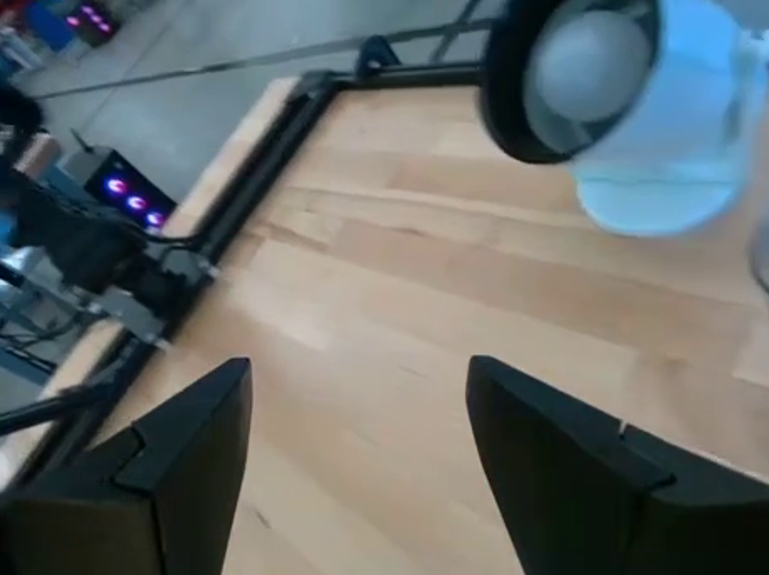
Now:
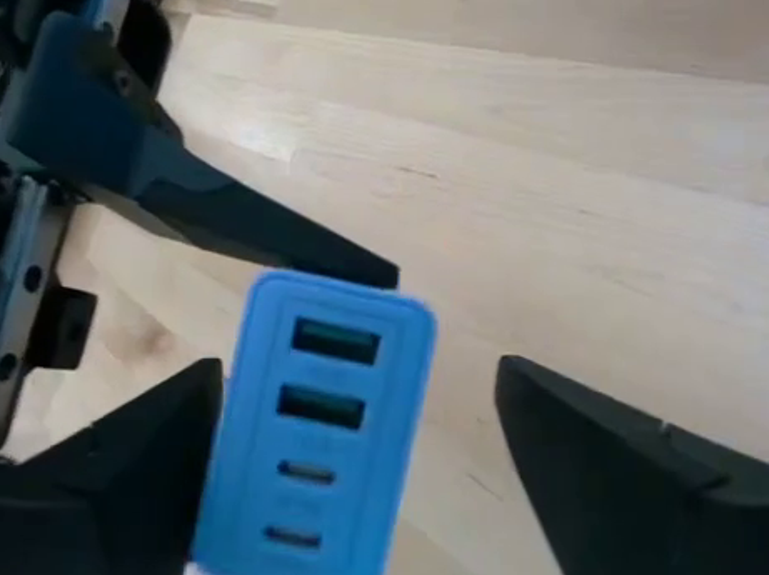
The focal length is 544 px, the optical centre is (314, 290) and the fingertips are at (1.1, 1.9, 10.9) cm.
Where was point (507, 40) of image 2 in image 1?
[473, 293]
